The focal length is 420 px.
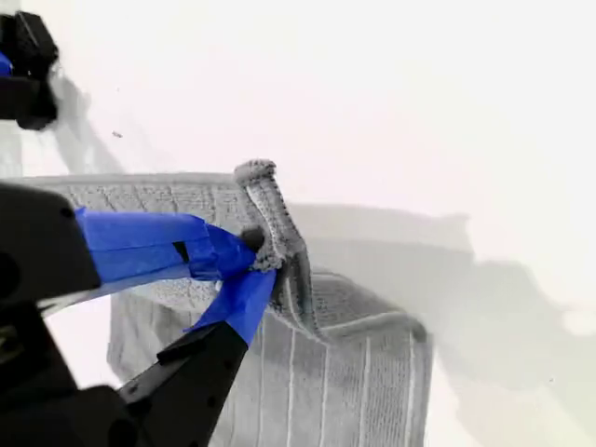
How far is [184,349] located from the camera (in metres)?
0.094

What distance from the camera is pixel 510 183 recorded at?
17.5cm

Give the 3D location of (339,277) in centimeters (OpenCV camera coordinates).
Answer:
(2.1, 3.0, 23.1)

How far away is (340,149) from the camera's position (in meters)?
0.226

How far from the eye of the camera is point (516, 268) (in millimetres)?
178

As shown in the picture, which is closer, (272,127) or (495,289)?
(495,289)

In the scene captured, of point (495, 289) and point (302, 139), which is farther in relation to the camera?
point (302, 139)

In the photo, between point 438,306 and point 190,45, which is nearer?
point 438,306

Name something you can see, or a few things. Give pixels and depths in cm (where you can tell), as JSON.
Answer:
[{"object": "counter", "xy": [418, 93], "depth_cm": 19.5}, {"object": "towel", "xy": [326, 372]}]

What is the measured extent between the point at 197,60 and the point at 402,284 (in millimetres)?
208

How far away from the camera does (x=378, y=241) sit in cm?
21.8

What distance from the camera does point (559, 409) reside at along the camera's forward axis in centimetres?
17.3

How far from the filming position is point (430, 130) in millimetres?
193

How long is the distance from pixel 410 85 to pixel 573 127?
70 millimetres

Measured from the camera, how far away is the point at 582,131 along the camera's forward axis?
157 mm

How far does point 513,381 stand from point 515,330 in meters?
0.023

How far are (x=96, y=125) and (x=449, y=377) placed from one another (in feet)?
1.223

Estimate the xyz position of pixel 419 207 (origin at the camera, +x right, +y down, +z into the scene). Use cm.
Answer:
(5.7, -0.7, 20.1)
